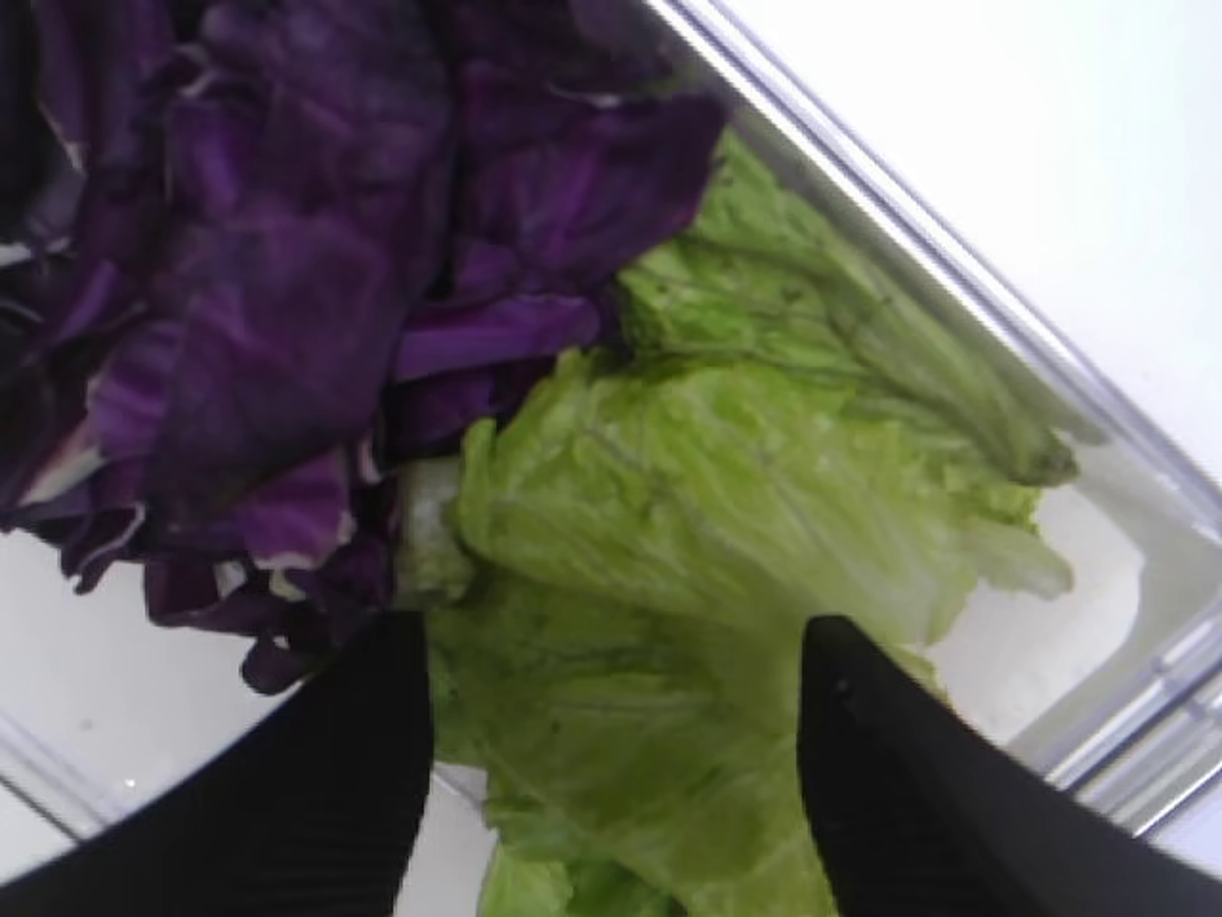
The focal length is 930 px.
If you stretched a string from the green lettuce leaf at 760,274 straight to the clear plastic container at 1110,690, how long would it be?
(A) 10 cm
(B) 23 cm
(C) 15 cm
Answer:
A
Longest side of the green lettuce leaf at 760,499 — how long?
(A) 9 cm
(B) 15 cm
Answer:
A
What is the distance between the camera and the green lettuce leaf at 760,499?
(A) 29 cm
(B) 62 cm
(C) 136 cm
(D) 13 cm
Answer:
D
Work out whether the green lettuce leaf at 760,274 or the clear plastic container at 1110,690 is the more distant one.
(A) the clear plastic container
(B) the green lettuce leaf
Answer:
A
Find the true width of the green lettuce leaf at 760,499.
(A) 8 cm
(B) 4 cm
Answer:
B
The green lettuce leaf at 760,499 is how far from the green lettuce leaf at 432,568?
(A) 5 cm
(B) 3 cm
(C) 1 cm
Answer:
A
